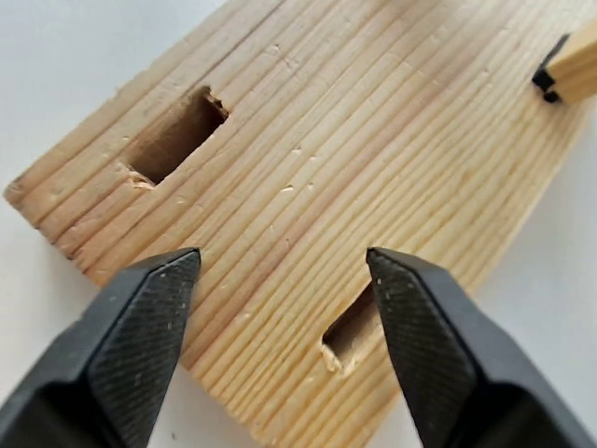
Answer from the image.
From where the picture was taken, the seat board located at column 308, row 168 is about 11 centimetres away.
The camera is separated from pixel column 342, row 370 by 11 centimetres.
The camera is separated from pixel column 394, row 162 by 12 centimetres.
